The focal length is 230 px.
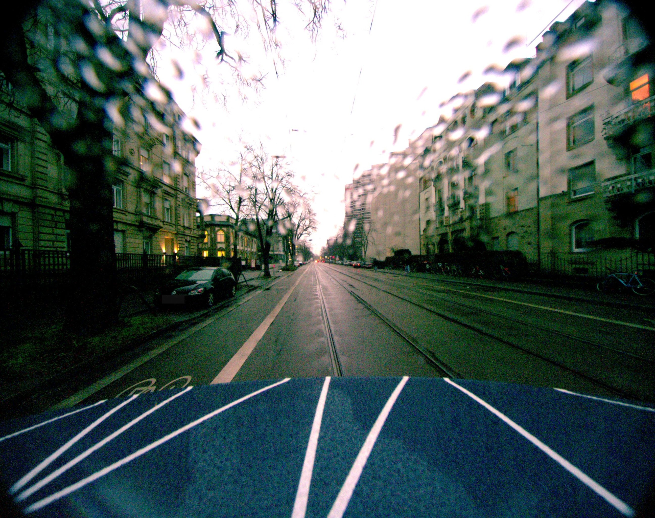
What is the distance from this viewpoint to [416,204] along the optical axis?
1699 inches

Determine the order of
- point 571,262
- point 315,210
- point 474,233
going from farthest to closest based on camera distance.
point 315,210
point 474,233
point 571,262

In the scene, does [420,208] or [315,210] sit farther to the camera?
[315,210]

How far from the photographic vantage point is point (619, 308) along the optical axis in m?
6.99

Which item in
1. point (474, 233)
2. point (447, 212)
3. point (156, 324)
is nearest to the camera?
point (156, 324)

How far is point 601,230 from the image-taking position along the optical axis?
13953 millimetres

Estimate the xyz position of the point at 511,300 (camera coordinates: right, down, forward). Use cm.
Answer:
(703, 151, 884)

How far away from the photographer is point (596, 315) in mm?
6528

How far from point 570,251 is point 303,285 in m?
18.4

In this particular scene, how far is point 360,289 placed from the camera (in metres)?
12.8

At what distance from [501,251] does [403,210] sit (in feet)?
103

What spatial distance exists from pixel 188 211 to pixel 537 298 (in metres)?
31.4

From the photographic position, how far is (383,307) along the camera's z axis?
25.7 ft

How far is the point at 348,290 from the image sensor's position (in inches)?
482

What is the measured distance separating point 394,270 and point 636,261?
19.6 metres

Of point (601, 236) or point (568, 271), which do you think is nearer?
point (601, 236)

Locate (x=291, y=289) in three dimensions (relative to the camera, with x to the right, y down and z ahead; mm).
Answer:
(-2188, 1634, 13528)

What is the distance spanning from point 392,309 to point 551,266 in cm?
1682

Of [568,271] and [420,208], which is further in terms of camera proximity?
[420,208]

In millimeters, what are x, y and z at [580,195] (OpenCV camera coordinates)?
(19100, -4974, 17454)

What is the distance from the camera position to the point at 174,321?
22.6ft

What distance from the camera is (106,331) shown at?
15.3ft

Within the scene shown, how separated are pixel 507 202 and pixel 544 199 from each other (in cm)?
374
